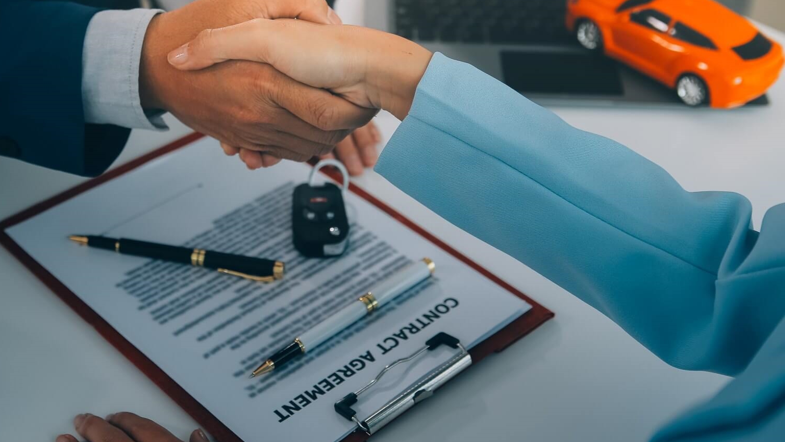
How long is the contract agreement document from one end to the other? Use mm.
Answer: Estimated 313 mm.
Grasp planning: width of the white pen with gold trim at (350, 313)? Use mm.
Answer: It measures about 11 mm.
Could a parallel gripper set to 76 mm close around the contract agreement document? Return a boolean.
Answer: false
How long is the black pen with gold trim at (192, 257), as best you can tell? Use mm.
Answer: Around 146 mm, longest side.
From the camera's point of view, is the clipboard or the laptop keyboard farther away?
Answer: The laptop keyboard sits farther back.
To pick up the black pen with gold trim at (192, 257), how wide is it across? Use mm.
Answer: Just about 12 mm.
Measure longest side of the white pen with gold trim at (350, 313). Use mm.
Answer: I make the white pen with gold trim at (350, 313) about 137 mm.
